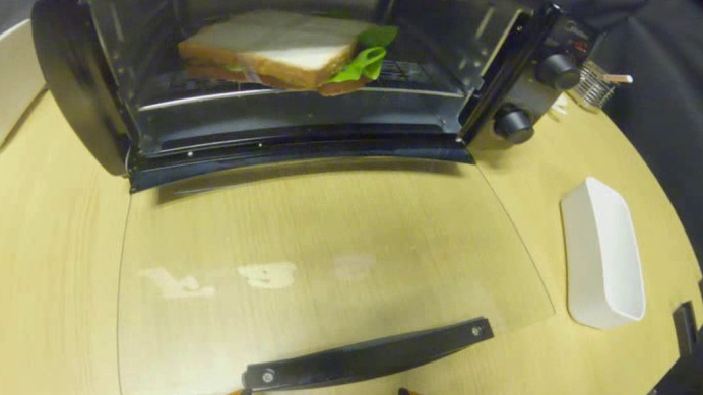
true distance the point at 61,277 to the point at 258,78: 8.2 inches.
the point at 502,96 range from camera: 8.8 inches.
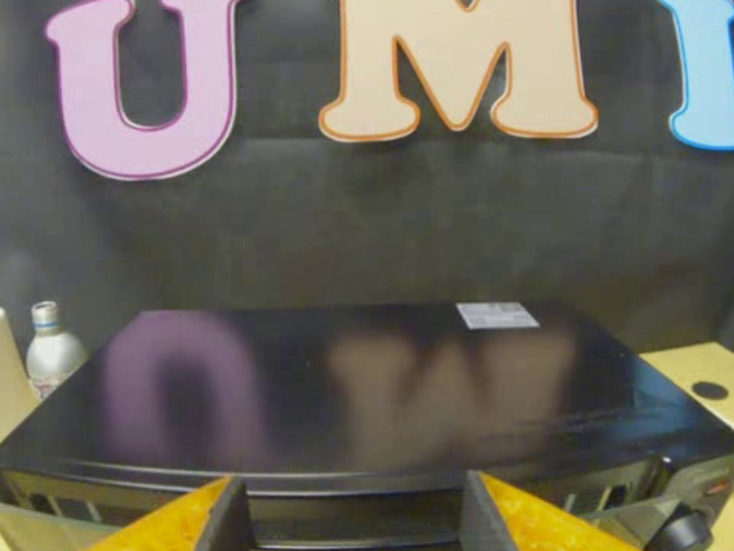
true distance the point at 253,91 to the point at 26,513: 21.0 inches.
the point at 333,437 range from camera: 7.2 inches.
